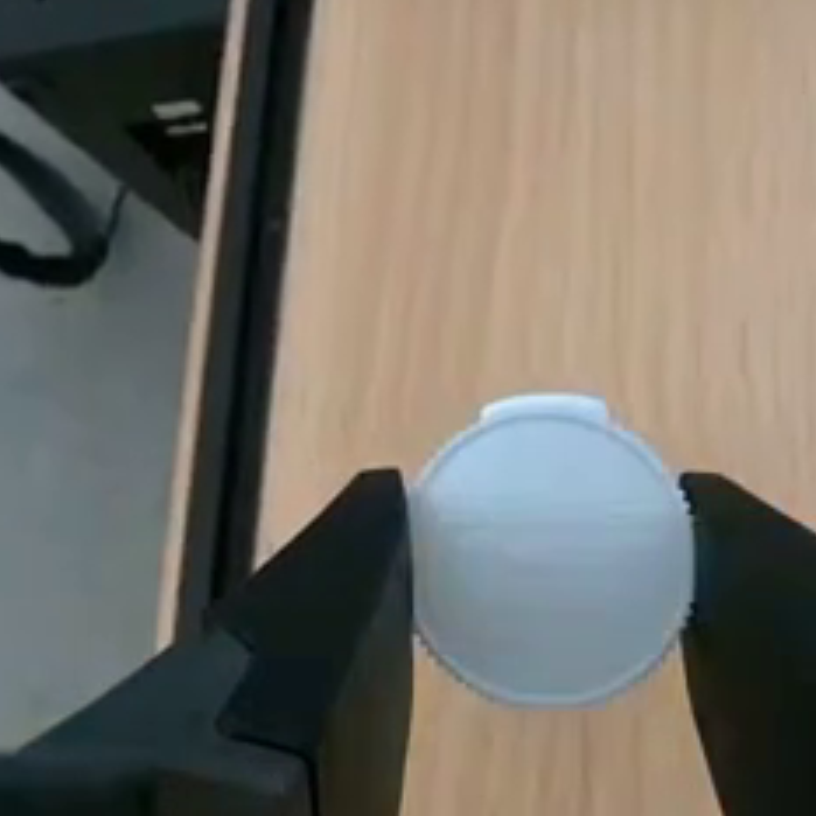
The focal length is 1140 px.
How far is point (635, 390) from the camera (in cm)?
17.0
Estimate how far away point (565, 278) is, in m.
0.17
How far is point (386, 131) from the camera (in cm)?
18.5
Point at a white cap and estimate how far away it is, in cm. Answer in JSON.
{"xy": [551, 506], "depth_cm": 9.6}
